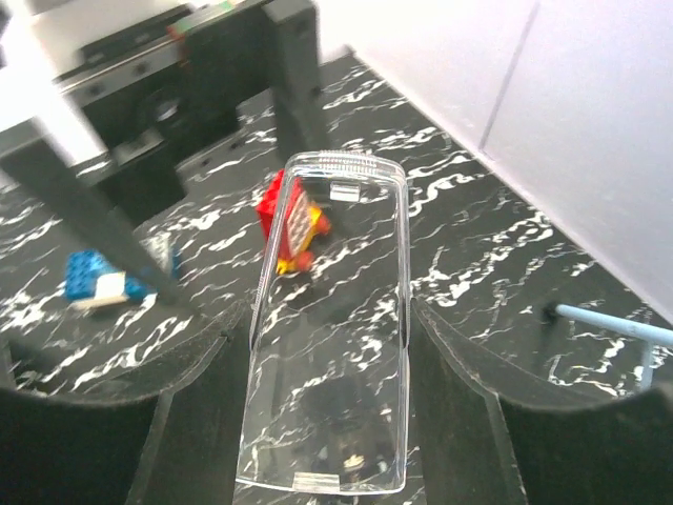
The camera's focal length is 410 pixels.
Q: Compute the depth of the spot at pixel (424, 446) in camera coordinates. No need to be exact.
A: 12 centimeters
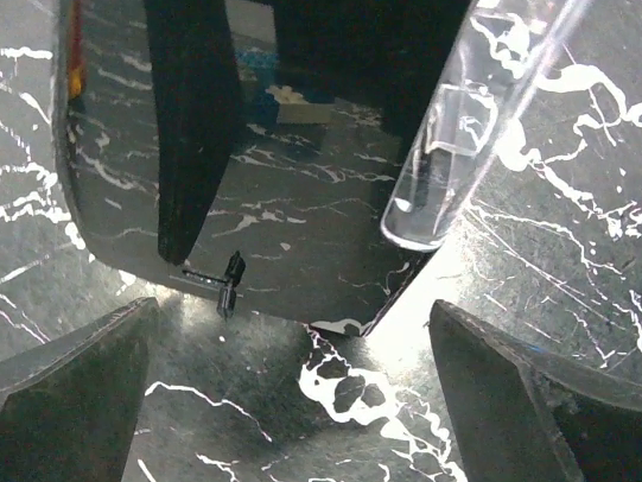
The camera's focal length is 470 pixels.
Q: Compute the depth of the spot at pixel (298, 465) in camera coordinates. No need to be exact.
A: 18 centimeters
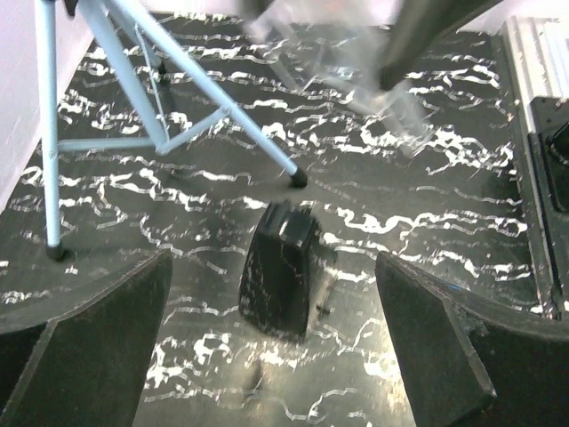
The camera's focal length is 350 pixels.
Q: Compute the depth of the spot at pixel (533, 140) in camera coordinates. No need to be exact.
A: 50 centimeters
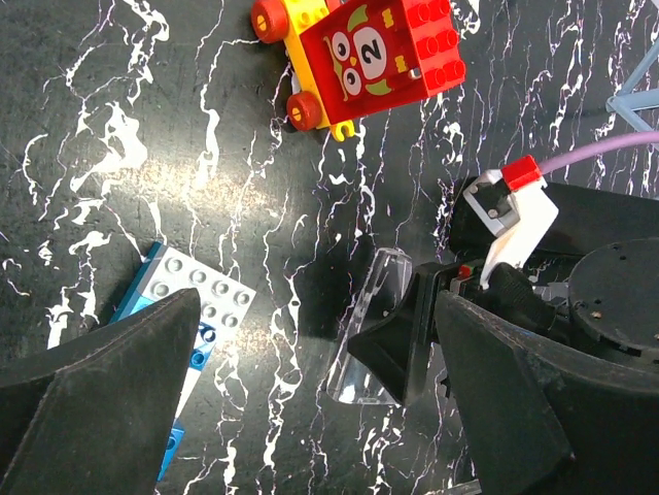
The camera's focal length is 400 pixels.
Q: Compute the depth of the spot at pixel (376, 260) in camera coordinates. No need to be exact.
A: 37 centimeters
